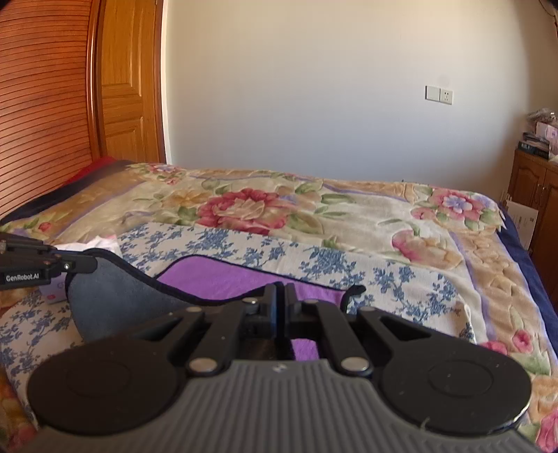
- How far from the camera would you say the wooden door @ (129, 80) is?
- I'd estimate 1321 millimetres.
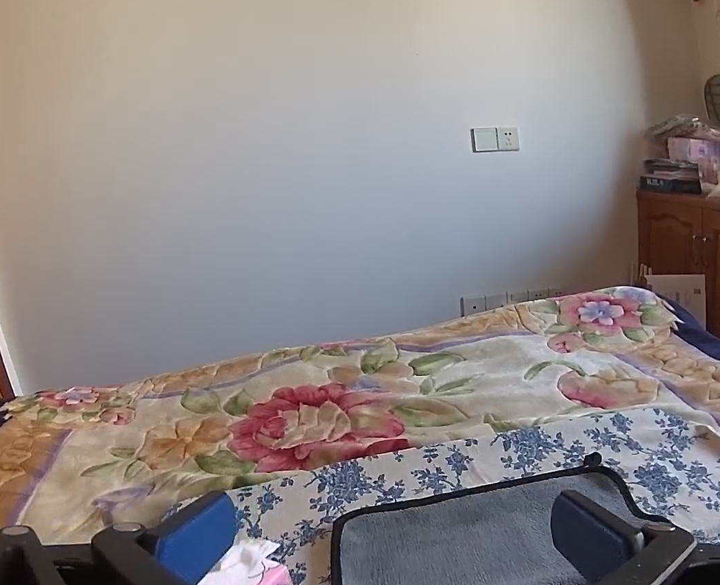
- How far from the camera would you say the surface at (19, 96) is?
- I'd estimate 1420 millimetres.
